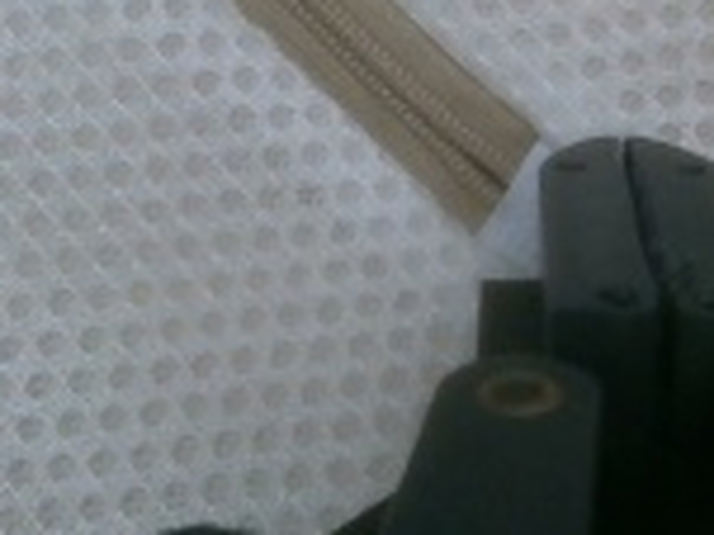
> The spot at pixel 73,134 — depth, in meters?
0.101 m.
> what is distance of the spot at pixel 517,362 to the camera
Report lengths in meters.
0.071 m.
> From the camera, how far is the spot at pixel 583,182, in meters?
0.084 m.
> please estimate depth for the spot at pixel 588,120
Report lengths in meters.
0.094 m.
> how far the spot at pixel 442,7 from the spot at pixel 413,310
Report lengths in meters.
0.029 m.
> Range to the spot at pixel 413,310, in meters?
0.094 m.
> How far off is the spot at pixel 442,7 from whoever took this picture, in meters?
0.097 m.
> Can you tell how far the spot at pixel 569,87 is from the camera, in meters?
0.094 m.
